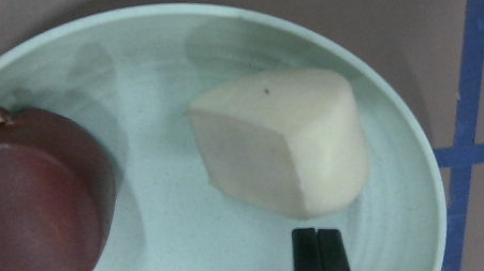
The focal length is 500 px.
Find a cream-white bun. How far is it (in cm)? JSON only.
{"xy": [278, 145], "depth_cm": 15.6}
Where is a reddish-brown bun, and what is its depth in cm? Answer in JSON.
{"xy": [32, 221], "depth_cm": 15.2}
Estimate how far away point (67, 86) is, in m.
0.174
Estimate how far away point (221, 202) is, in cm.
20.1
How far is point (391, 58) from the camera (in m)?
0.197
